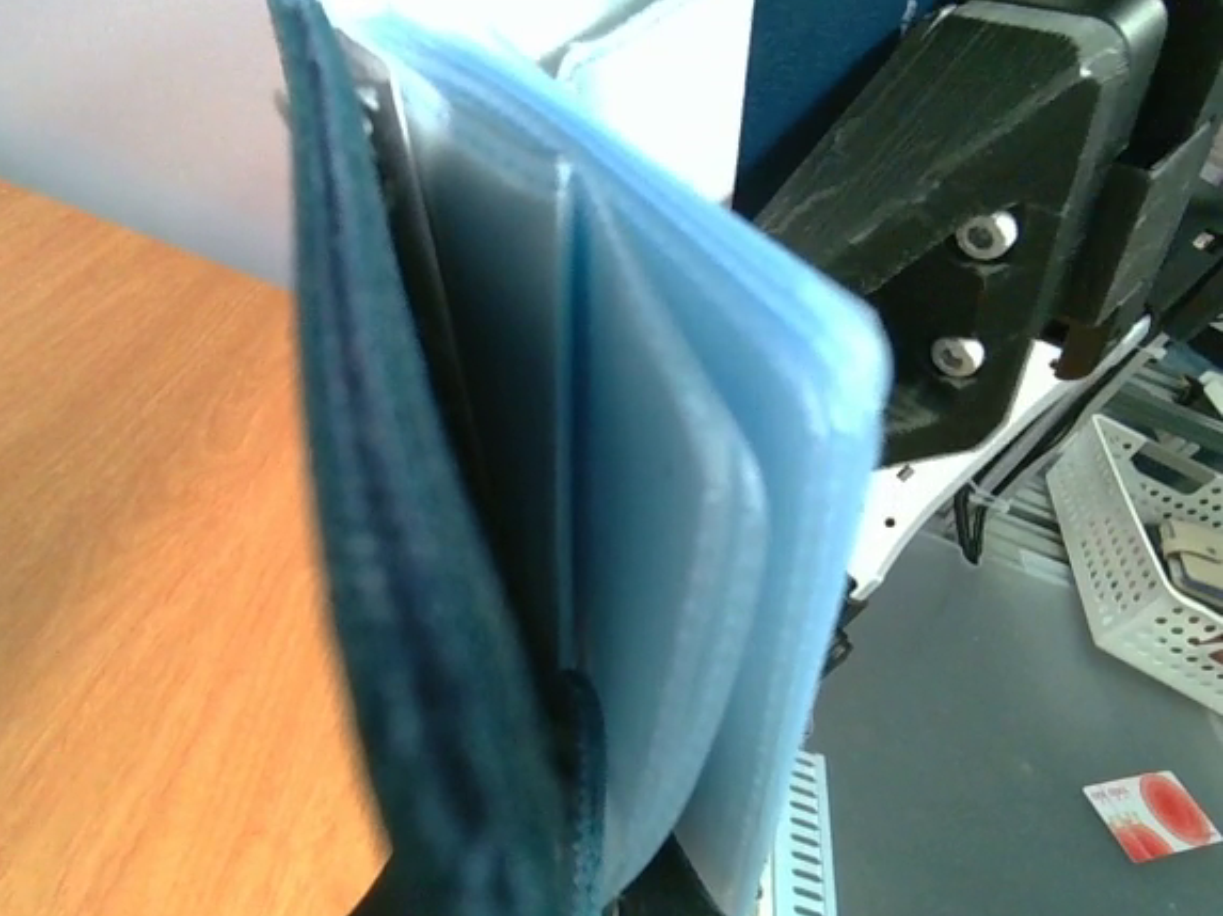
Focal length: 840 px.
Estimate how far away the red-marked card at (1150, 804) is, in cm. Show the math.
Real size ≈ 6.4 cm
Edge pixels: (1142, 773), (1165, 857)
Size in pixels = √((1165 − 1142)² + (857 − 773)²) = 87 px
Depth = focal length × real size / size in pixels = 840 × 6.4 / 87 = 61.8 cm
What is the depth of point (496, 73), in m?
0.067
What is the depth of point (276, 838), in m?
0.418
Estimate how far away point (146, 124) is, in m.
0.689
